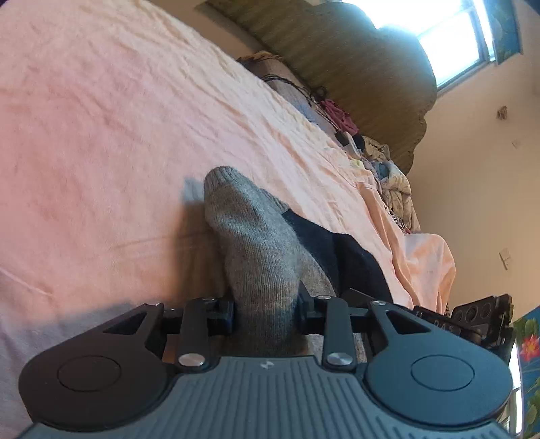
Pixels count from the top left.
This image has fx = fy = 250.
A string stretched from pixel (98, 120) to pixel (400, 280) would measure 62 cm.
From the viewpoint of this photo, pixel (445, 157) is 188 cm away.
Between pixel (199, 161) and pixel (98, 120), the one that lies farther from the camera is pixel (199, 161).
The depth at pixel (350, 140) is 113 cm.
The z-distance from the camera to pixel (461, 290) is 141 cm.
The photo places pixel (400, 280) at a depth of 53 cm.
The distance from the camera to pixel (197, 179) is 20 cm.
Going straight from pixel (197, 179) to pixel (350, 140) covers 110 cm.
